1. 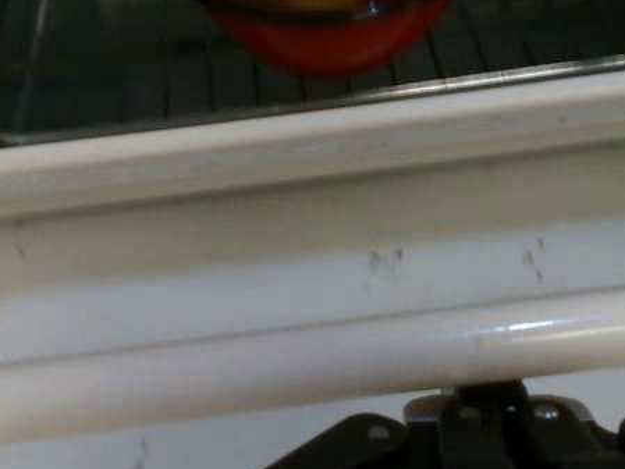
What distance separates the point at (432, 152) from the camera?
40.4 cm
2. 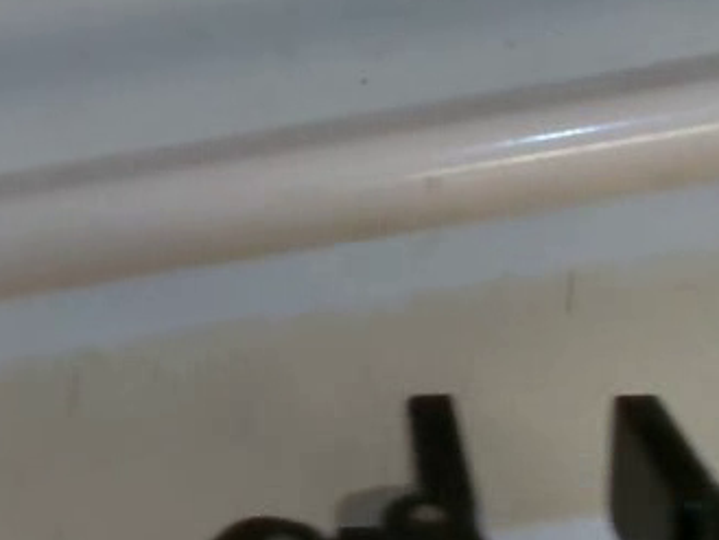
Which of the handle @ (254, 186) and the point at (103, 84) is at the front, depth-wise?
the handle @ (254, 186)
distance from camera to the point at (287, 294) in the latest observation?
31.8 cm
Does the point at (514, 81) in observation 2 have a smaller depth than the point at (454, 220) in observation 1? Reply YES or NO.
YES
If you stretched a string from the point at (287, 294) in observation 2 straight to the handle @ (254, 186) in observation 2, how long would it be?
13.7 cm
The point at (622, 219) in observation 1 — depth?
41.7 cm
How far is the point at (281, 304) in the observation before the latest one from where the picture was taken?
40.3 cm
